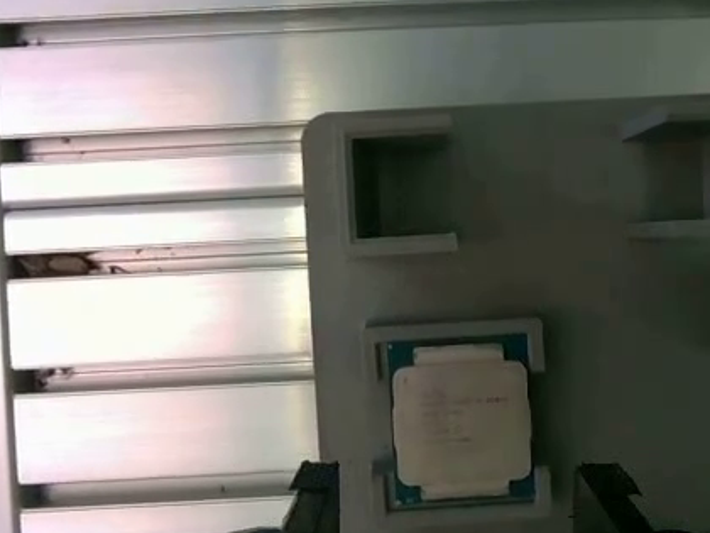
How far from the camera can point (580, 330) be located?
221mm

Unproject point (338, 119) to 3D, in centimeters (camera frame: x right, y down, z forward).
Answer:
(-0.5, -4.9, 22.2)

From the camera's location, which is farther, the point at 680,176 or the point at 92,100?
the point at 92,100

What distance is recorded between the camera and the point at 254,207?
0.233 meters

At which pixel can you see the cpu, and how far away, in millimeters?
(462, 428), 211 millimeters

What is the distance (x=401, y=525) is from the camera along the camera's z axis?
0.739 feet

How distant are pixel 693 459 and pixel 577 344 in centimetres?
5.7

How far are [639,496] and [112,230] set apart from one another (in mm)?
186

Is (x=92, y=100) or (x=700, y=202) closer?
(x=700, y=202)

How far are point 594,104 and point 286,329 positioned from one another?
129mm

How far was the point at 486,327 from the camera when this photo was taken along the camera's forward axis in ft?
0.695

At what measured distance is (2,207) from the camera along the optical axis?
242mm

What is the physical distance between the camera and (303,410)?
23.5 cm

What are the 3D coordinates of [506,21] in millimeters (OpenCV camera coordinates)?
(52, -85, 222)

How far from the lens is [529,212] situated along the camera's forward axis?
219 mm

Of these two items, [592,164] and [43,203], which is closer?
[592,164]

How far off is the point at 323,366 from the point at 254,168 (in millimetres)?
71

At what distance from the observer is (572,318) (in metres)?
0.221
